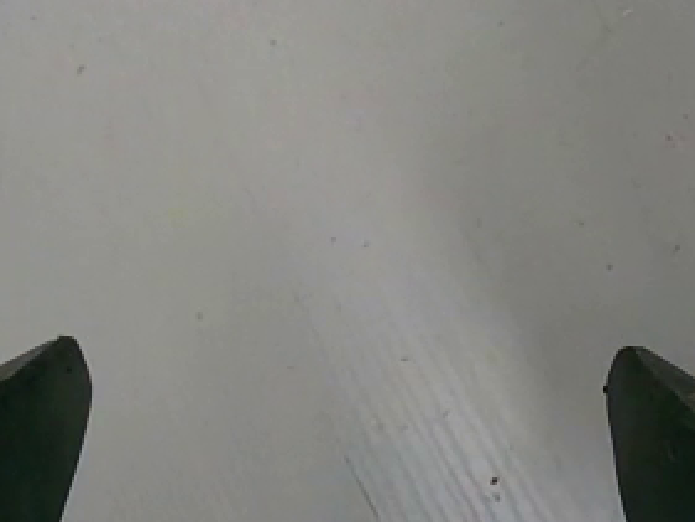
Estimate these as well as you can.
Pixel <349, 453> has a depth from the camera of 27.6 cm.
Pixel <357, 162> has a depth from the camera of 28.4 cm.
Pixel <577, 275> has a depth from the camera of 25.5 cm.
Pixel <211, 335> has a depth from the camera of 29.8 cm.
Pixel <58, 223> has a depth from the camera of 32.5 cm.
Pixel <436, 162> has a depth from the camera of 27.4 cm.
